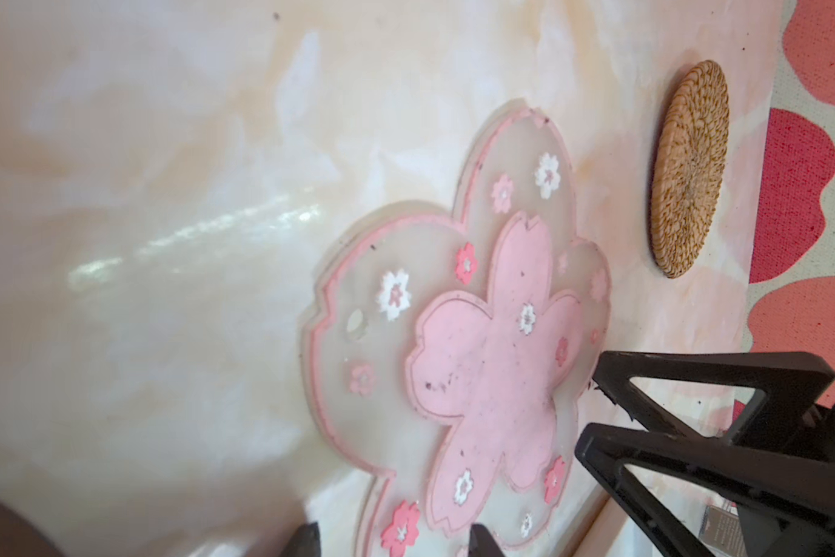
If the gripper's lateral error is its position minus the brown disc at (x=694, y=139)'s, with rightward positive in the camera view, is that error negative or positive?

negative

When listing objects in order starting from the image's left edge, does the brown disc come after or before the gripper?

after

